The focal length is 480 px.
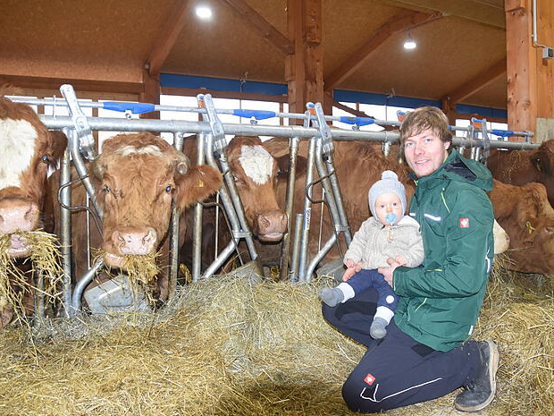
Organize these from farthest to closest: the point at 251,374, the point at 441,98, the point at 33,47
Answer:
the point at 441,98 > the point at 33,47 > the point at 251,374

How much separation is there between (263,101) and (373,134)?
12651 mm

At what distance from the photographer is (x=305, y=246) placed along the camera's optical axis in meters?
4.24

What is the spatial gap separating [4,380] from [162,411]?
83cm

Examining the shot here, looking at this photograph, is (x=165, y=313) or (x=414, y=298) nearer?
(x=414, y=298)

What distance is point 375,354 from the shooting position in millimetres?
2478

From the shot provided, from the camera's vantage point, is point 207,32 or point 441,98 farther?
point 441,98

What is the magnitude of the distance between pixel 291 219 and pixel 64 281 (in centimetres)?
192

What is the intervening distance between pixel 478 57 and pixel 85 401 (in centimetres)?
1789

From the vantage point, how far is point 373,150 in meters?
5.02

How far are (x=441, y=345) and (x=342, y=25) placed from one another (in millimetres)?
12346

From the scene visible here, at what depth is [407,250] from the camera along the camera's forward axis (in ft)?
9.00

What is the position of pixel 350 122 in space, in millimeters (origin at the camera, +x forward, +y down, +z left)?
(5218, -930, -801)

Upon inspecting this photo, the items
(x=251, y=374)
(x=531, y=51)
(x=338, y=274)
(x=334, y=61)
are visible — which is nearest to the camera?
(x=251, y=374)

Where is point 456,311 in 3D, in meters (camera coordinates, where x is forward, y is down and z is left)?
(2.45, 0.53, -0.92)

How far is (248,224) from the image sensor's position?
4.37m

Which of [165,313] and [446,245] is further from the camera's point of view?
[165,313]

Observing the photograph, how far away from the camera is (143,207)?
326 centimetres

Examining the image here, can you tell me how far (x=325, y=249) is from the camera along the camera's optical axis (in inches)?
172

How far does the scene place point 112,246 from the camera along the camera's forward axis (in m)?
3.08

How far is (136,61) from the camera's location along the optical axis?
13.8 metres

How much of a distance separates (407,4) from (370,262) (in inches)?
337

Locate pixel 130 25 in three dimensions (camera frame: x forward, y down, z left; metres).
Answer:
(12.36, -4.63, 3.73)
